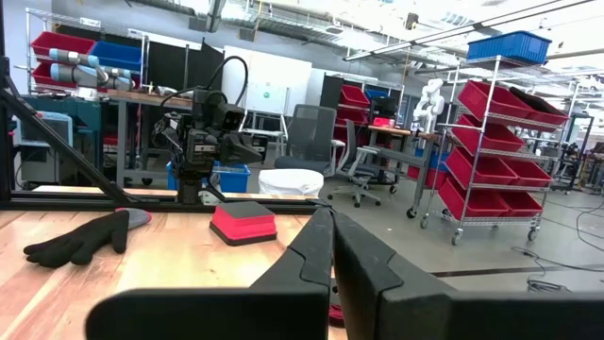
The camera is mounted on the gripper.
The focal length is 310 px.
The point at (x=37, y=243) has a depth from the camera of 0.50 meters.
From where the picture was taken, the point at (x=478, y=220) is about 2.94 meters away.
For the point at (x=415, y=92) versus the point at (x=212, y=255), the deeper object is the point at (x=415, y=92).
The z-distance from the camera to the point at (x=125, y=240) is 0.53 meters.
The picture puts the point at (x=495, y=97) at a depth of 2.74 meters.
The actual distance between the point at (x=478, y=220) and the point at (x=415, y=92) is close to 3.23 meters.
The camera is separated from the point at (x=589, y=209) by 4.90 meters.
